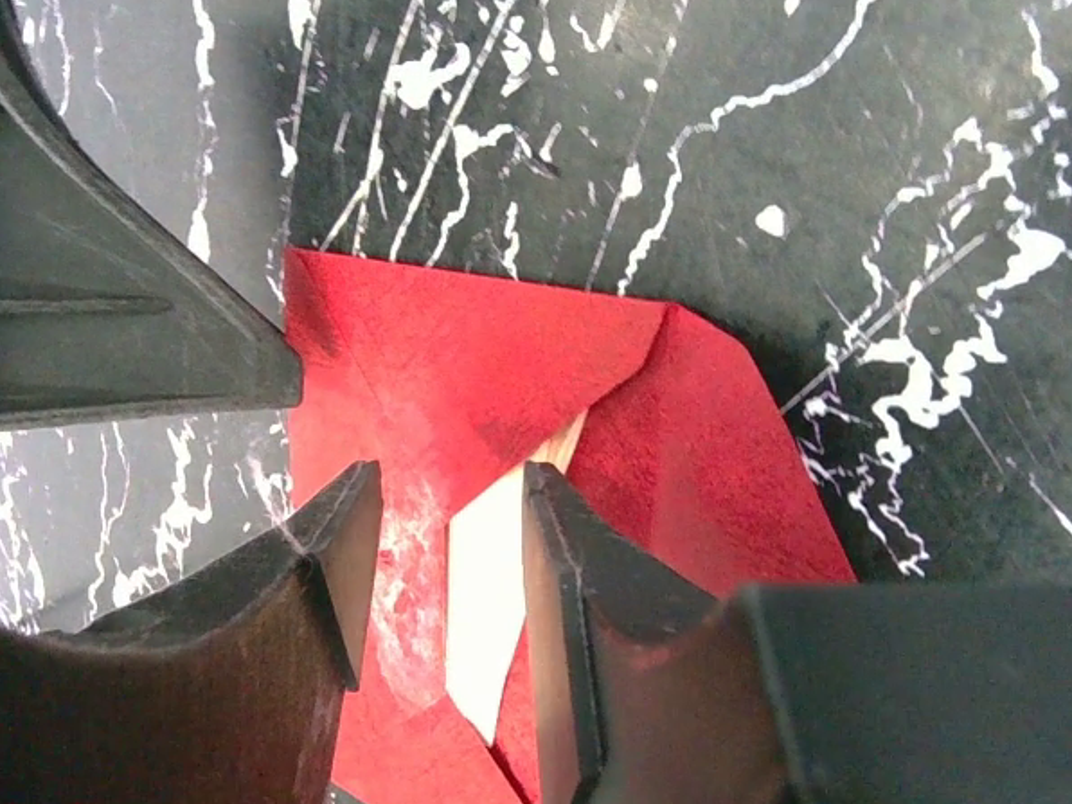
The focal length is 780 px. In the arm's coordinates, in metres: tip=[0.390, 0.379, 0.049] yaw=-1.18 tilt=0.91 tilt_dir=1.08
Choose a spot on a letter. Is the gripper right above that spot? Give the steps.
Letter: pixel (499, 576)
Going straight down, the gripper lands at: (520, 448)
Gap right in the image ~ -0.009 m
Gap up in the image ~ -0.034 m
Image right, in the arm's axes = (cos(yaw), sin(yaw)) = (cos(-1.18), sin(-1.18)) = (0.381, -0.925)
Image up, in the arm's axes = (-sin(yaw), cos(yaw)) = (0.925, 0.381)
Move = gap right * image right + gap up * image up = -0.009 * (0.381, -0.925) + (-0.034) * (0.925, 0.381) = (-0.035, -0.005) m
Goal = tip + move = (0.390, 0.379) + (-0.035, -0.005) = (0.355, 0.374) m
Distance to move = sqrt((-0.035)**2 + (-0.005)**2) = 0.035 m
Lined up (within 0.02 m)? 0.035 >= 0.02, so no
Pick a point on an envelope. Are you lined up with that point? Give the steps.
Envelope: pixel (702, 468)
Going straight down, the gripper lands at: (520, 448)
Gap right in the image ~ 0.040 m
Gap up in the image ~ 0.003 m
Image right, in the arm's axes = (cos(yaw), sin(yaw)) = (cos(-1.18), sin(-1.18)) = (0.381, -0.925)
Image up, in the arm's axes = (-sin(yaw), cos(yaw)) = (0.925, 0.381)
Move = gap right * image right + gap up * image up = 0.040 * (0.381, -0.925) + 0.003 * (0.925, 0.381) = (0.018, -0.036) m
Goal = tip + move = (0.390, 0.379) + (0.018, -0.036) = (0.408, 0.343) m
Distance to move = sqrt(0.018**2 + (-0.036)**2) = 0.040 m
Lined up (within 0.02 m)? 0.040 >= 0.02, so no
